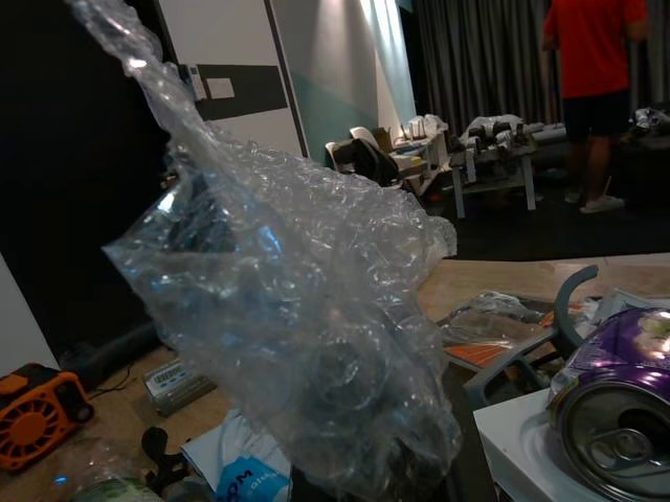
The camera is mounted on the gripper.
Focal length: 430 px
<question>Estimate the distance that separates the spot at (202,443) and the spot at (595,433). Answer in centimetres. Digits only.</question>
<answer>27.5</answer>
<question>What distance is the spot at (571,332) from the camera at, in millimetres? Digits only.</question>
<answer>289</answer>
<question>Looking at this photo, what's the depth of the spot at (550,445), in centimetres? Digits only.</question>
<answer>20.5</answer>
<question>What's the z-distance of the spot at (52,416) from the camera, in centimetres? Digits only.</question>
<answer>47.3</answer>
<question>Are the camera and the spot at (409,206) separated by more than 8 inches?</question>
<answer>no</answer>
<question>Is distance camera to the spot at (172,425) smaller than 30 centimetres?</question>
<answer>no</answer>
